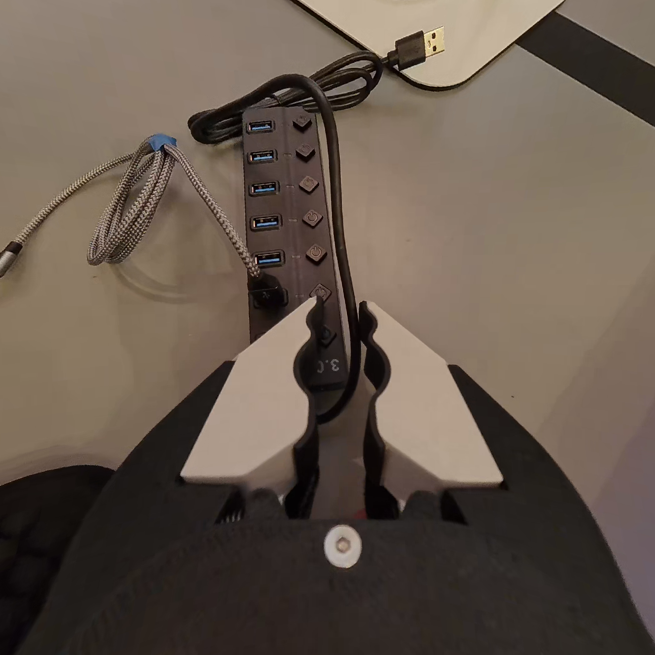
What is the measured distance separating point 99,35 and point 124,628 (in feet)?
1.217

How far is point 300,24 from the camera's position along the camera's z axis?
0.245 meters

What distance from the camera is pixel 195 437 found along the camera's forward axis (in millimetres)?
72

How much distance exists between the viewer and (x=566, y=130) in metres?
0.201

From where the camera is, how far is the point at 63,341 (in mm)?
181

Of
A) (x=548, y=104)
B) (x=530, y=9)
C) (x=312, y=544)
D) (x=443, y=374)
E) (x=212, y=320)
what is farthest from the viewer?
(x=530, y=9)

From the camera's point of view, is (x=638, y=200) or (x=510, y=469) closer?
(x=510, y=469)

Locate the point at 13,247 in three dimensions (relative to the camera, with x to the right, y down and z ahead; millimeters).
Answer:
(-183, -46, 190)

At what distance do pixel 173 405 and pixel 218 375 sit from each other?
9.5cm

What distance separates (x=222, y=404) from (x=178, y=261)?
0.461 ft

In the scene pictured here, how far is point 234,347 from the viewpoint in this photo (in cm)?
17.4

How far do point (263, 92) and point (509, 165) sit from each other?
0.527 ft

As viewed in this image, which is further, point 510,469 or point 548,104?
point 548,104

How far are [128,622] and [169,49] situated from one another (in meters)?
0.335

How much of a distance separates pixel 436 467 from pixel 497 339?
0.124 metres

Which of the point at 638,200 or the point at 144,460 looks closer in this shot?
the point at 144,460

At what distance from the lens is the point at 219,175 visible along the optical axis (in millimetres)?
209

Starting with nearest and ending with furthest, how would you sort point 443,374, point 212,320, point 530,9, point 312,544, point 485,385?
point 312,544 → point 443,374 → point 485,385 → point 212,320 → point 530,9

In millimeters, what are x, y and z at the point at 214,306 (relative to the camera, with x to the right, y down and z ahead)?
(-65, -11, 182)

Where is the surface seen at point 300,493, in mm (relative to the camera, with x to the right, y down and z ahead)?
(-13, 81, 148)

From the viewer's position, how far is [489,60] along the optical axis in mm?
218

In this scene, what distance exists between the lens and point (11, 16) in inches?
10.46

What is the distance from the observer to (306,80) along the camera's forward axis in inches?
6.33
